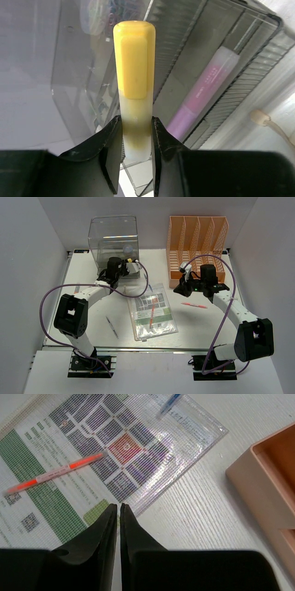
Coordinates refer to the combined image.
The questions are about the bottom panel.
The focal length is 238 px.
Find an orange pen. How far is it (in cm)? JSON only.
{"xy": [53, 476], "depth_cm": 31.6}
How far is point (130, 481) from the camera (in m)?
0.306
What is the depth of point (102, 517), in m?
0.128
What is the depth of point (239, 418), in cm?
30.7
